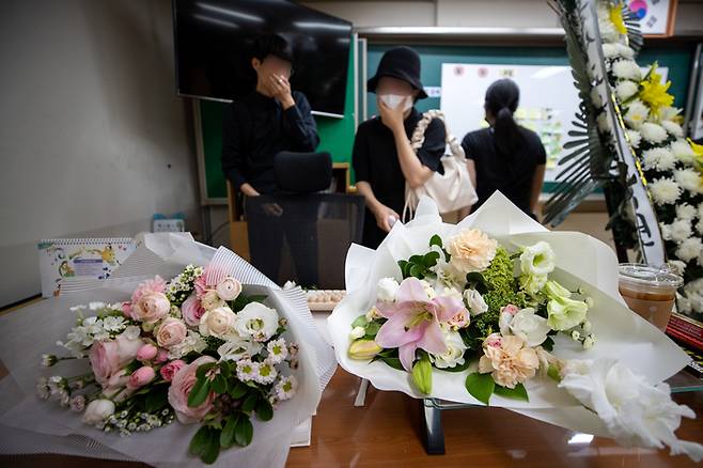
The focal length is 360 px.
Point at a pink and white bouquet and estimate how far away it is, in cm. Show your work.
Position in the image: (178, 360)
Endpoints: (44, 364), (296, 354)
Span in the image = sqrt((296 - 44)**2 + (364 - 354)**2) = 252 px
Real span ~ 30.8 cm
Depth = focal length * real span / span in the image = 360 * 30.8 / 252 = 44.0 cm
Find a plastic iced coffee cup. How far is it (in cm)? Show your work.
Position in the image: (650, 291)
Endpoints: (625, 263), (670, 316)
Span in the image = sqrt((670 - 625)**2 + (316 - 263)**2) = 70 px
Real span ~ 10.7 cm
Depth = focal length * real span / span in the image = 360 * 10.7 / 70 = 55.0 cm
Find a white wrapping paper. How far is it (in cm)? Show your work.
Position in the image: (568, 270)
Endpoints: (347, 277), (687, 357)
Span in the image = sqrt((687 - 347)**2 + (357 - 277)**2) = 349 px
Real span ~ 45.0 cm
Depth = focal length * real span / span in the image = 360 * 45.0 / 349 = 46.4 cm
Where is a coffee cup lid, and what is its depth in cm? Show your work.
Position in the image: (651, 275)
Endpoints: (619, 269), (683, 281)
Span in the image = sqrt((683 - 619)**2 + (281 - 269)**2) = 65 px
Real span ~ 10.3 cm
Depth = focal length * real span / span in the image = 360 * 10.3 / 65 = 57.0 cm
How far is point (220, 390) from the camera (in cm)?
42.1
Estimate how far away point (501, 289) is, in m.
0.474
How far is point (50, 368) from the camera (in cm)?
46.1
